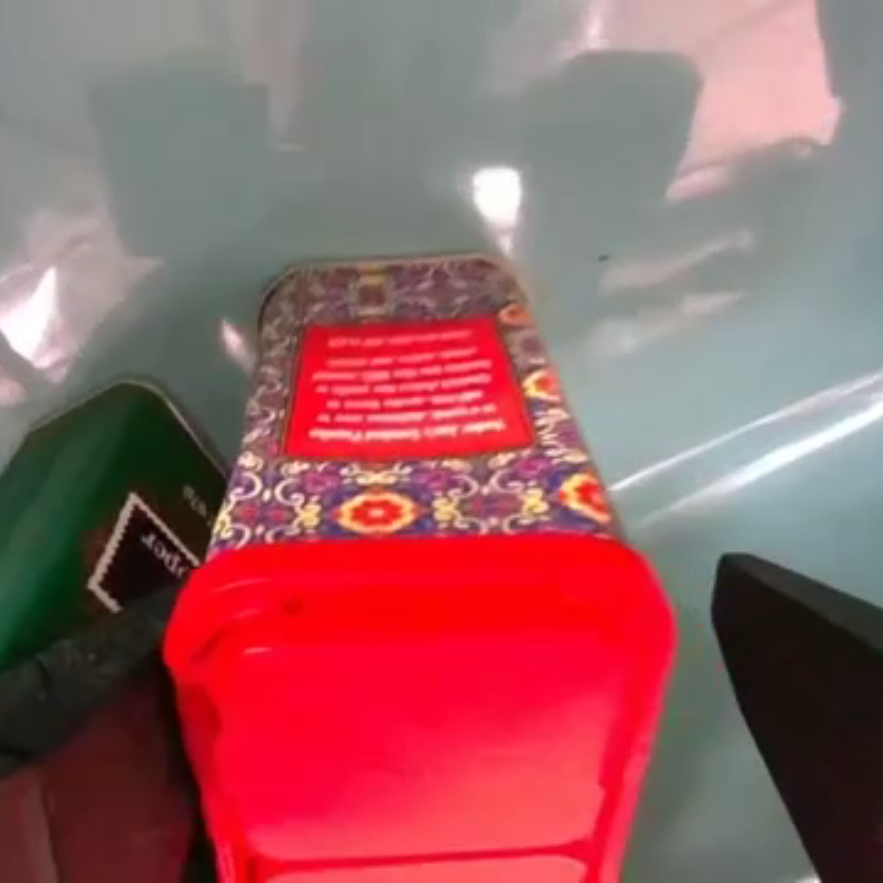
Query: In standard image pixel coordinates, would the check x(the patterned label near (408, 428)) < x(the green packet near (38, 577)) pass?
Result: no
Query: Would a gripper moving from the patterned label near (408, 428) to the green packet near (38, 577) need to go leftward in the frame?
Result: yes
